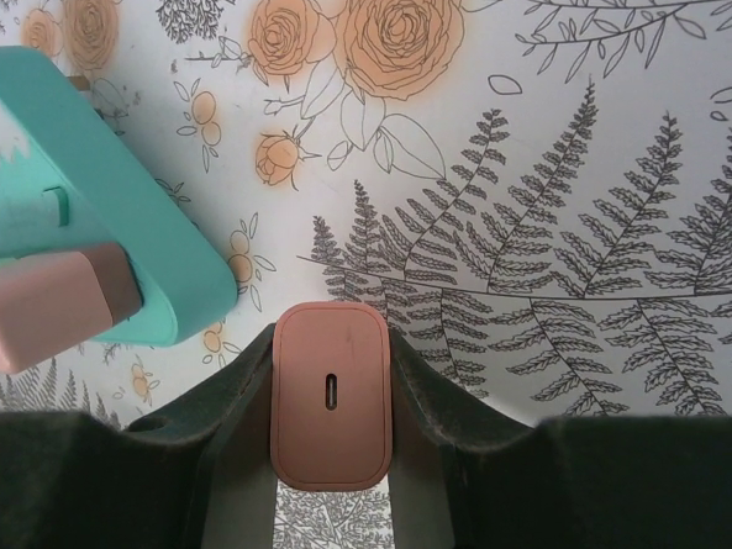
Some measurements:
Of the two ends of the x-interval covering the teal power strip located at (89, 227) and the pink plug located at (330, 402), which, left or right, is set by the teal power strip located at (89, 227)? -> Left
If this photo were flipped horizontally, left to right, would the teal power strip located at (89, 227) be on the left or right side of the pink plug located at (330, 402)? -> Right
